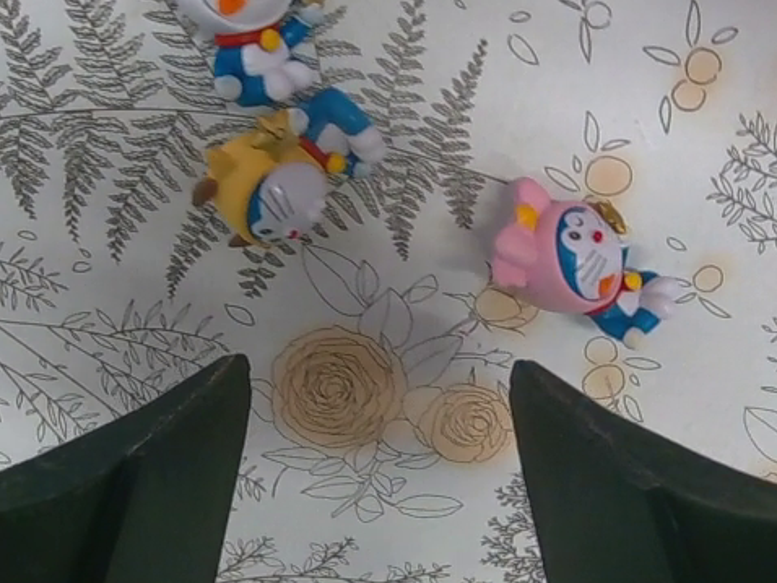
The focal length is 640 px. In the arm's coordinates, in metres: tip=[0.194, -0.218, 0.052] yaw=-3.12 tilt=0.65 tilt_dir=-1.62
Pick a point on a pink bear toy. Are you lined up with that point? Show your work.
Pink bear toy: at (561, 252)
Going straight down, the gripper lands at: (372, 331)
Gap right in the image ≈ 0.044 m
Gap up in the image ≈ 0.028 m
Image right, in the arm's axes = (cos(yaw), sin(yaw)) = (cos(-3.12), sin(-3.12)) = (-1.000, -0.022)
Image up, in the arm's axes = (-sin(yaw), cos(yaw)) = (0.022, -1.000)
Move = gap right · image right + gap up · image up = 0.044 · (-1.000, -0.022) + 0.028 · (0.022, -1.000) = (-0.043, -0.029) m
Target = tip + move = (0.194, -0.218) + (-0.043, -0.029) = (0.151, -0.247) m
Distance to move = √((-0.043)² + (-0.029)²) = 0.052 m
Lined up (within 0.02 m)? 0.052 ≥ 0.02, so no
